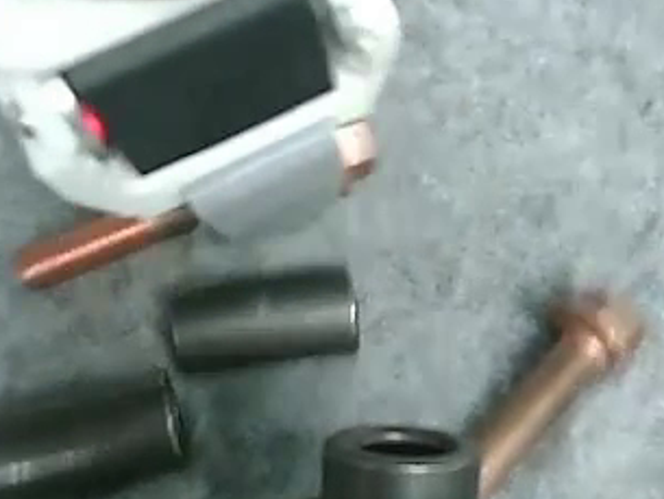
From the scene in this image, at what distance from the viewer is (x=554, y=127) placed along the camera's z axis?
21.7cm

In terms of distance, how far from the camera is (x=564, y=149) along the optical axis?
21.4cm

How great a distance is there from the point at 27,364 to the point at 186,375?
29 mm

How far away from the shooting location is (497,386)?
0.186 metres

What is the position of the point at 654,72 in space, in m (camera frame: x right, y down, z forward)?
(0.074, -0.041, 0.225)

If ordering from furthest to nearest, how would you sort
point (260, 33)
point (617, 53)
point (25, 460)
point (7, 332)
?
point (617, 53) → point (7, 332) → point (25, 460) → point (260, 33)

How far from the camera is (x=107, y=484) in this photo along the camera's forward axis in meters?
0.171

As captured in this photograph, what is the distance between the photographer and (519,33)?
0.761 feet

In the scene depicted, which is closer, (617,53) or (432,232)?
(432,232)

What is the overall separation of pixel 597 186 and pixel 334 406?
2.97 inches

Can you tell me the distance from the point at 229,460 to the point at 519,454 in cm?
5.3

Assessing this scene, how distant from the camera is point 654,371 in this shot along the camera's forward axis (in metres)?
0.186

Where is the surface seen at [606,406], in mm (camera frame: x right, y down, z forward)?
(52, 30, 182)

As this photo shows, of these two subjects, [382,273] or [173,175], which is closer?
[173,175]

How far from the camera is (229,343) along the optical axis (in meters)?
0.183

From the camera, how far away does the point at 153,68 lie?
4.74 inches
